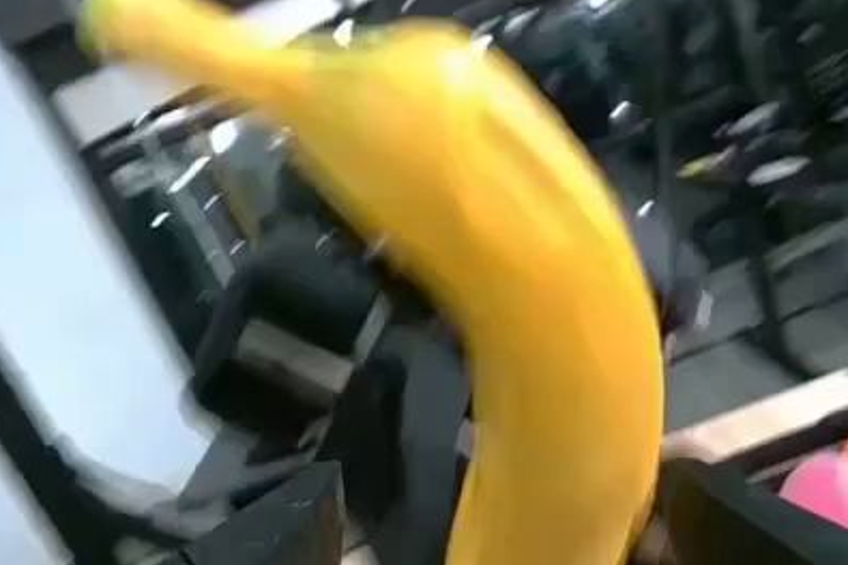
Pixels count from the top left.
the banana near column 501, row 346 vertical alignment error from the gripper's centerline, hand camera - 0.022 meters up
